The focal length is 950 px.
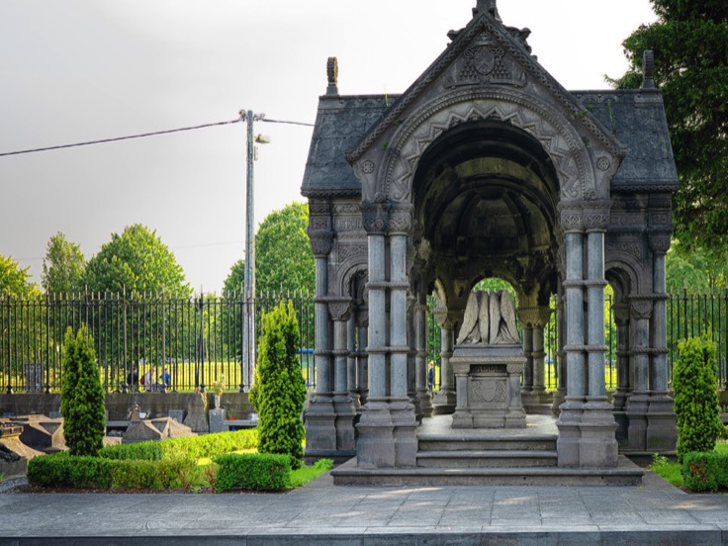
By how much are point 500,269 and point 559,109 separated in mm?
9276

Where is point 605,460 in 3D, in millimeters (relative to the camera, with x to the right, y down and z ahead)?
(3902, 3029, 15018)

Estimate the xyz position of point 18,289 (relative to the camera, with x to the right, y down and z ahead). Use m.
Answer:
(-20.43, 0.98, 58.16)

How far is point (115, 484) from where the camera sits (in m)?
14.9

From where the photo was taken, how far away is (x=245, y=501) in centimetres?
1356

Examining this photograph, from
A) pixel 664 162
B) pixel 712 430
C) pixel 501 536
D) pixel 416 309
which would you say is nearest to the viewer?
pixel 501 536

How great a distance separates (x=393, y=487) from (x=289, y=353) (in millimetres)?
2987

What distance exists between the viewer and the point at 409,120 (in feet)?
52.8

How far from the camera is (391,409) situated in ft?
52.4

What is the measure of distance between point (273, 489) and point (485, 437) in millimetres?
3820

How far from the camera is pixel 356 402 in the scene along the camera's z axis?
63.1 ft

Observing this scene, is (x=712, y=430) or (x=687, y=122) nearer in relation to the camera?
(x=712, y=430)

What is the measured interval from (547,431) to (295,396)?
4.78 meters

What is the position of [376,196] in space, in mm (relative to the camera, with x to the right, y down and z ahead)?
(218, -1302, 16161)

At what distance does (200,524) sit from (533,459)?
20.1 feet

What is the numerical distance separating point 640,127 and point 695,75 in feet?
17.7

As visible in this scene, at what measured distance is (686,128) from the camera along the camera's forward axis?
23.6m

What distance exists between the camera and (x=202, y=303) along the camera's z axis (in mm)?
28180

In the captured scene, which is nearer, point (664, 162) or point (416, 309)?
point (664, 162)

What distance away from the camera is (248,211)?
33468 mm

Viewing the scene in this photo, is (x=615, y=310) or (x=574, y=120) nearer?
(x=574, y=120)

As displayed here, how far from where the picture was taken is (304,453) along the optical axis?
18749mm

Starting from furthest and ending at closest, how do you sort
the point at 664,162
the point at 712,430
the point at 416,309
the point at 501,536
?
the point at 416,309
the point at 664,162
the point at 712,430
the point at 501,536
